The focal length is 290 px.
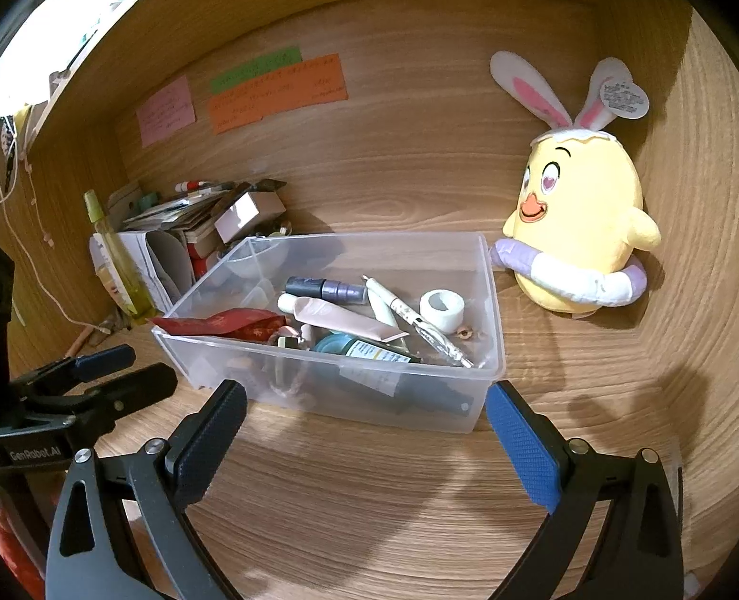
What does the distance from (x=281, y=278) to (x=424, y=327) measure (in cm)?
18.3

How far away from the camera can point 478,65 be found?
233 millimetres

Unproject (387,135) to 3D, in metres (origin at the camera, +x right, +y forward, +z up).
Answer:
(0.022, 0.312, 0.197)

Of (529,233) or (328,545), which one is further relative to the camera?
(529,233)

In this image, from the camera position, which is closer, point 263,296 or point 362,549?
point 362,549

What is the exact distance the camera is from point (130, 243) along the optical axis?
29.2cm

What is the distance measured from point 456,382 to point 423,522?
9.0 cm

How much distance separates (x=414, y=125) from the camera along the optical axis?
298 mm

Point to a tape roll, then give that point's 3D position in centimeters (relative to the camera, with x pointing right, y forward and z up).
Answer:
[444,310], at (6.8, 26.3, -0.9)

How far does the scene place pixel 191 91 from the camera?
30.0 centimetres

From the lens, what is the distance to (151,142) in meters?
0.36

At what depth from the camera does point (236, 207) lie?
0.33 m

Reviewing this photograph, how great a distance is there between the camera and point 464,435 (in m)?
0.18

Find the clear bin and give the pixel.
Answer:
(441, 395)

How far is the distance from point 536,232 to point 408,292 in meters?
0.14

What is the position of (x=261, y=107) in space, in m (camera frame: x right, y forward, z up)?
(-0.142, 0.312, 0.258)

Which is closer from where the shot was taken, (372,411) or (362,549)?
(362,549)

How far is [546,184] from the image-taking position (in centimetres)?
20.1

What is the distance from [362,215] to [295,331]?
0.20m
